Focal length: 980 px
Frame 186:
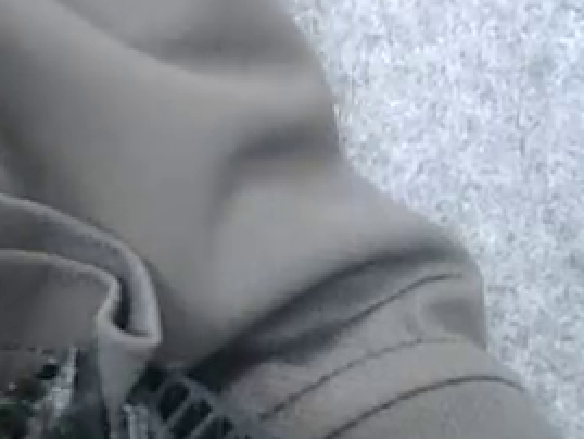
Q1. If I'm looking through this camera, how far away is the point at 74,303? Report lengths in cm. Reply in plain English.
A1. The depth is 12.8 centimeters.

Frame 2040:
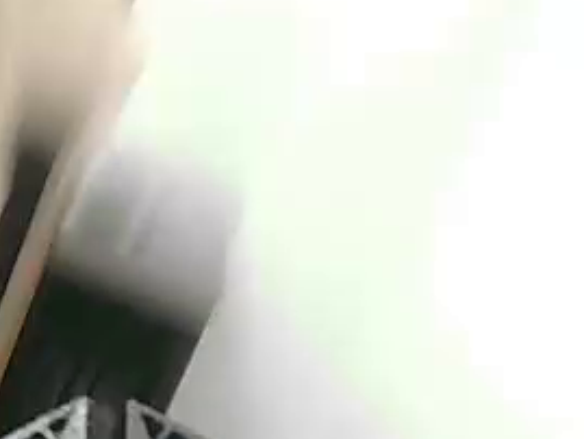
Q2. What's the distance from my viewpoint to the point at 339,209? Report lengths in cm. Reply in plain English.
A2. Estimated at 163.6 centimeters.

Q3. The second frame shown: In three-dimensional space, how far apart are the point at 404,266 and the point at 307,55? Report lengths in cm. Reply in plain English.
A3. Just about 41.1 centimeters.

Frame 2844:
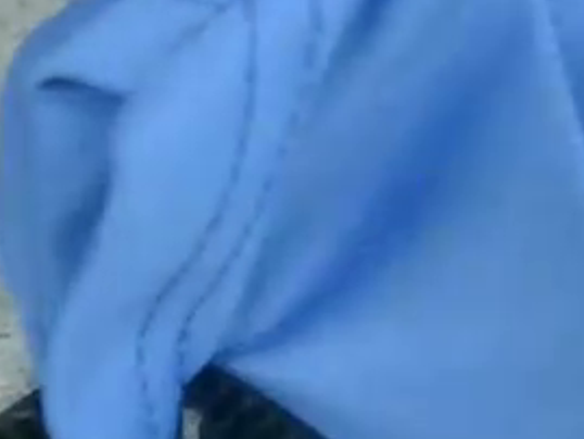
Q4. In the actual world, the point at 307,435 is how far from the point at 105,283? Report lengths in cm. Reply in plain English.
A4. Just about 2.8 centimeters.

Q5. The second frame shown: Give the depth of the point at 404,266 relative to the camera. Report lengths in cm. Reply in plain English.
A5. I'd estimate 149.7 centimeters.

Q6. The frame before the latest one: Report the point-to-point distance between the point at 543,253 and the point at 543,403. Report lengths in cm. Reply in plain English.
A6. Estimated: 20.4 centimeters.

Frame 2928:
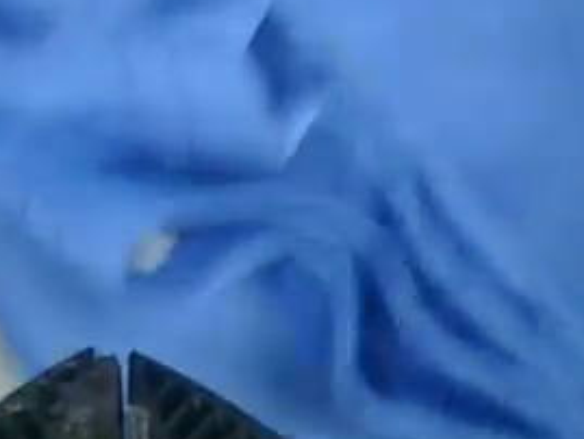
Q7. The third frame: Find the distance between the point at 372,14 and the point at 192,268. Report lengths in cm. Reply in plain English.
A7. It comes to 3.3 centimeters.

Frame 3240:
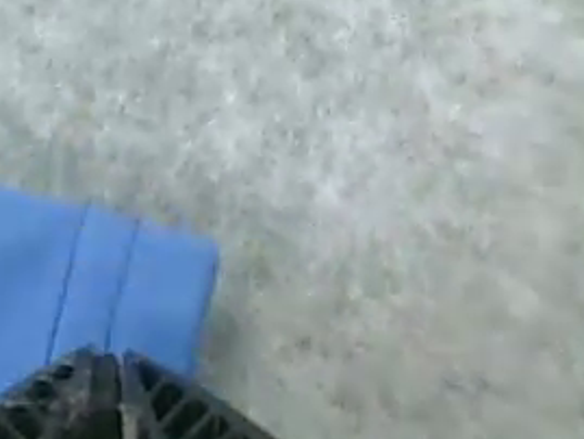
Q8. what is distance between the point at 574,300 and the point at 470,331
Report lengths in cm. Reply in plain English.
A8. Approximately 1.9 centimeters.

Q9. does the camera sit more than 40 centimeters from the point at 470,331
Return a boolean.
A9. false

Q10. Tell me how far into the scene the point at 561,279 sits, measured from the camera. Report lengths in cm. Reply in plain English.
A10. 17.7 centimeters.

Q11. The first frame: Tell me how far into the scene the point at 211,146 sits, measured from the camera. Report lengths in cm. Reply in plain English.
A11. It's 13.7 centimeters away.

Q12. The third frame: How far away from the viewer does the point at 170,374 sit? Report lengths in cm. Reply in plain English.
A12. About 11.4 centimeters from the camera.

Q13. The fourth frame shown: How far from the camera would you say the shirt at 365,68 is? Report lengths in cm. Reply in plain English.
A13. The camera is 15.5 centimeters from the shirt at 365,68.

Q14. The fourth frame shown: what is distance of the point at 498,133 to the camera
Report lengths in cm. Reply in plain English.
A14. 16.3 centimeters, roughly.

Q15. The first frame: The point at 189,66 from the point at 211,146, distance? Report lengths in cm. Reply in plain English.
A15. Roughly 1.6 centimeters.

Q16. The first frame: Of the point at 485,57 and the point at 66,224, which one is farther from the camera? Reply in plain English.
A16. The point at 485,57, by depth.

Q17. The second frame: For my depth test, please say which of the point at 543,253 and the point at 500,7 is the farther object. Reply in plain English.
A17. The point at 500,7, it's more distant.

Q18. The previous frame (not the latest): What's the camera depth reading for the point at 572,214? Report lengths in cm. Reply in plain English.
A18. Maybe 16.7 centimeters.

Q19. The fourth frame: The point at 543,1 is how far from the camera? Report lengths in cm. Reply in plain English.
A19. 15.6 centimeters from the camera.

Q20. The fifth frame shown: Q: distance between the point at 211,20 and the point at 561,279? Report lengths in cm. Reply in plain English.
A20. About 7.5 centimeters.

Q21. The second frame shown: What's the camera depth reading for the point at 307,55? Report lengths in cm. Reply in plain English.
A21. 167.1 centimeters from the camera.

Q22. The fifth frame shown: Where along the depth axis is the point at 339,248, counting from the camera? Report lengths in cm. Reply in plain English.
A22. About 16.7 centimeters from the camera.

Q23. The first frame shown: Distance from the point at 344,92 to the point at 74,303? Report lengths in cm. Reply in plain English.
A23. Close to 6.3 centimeters.

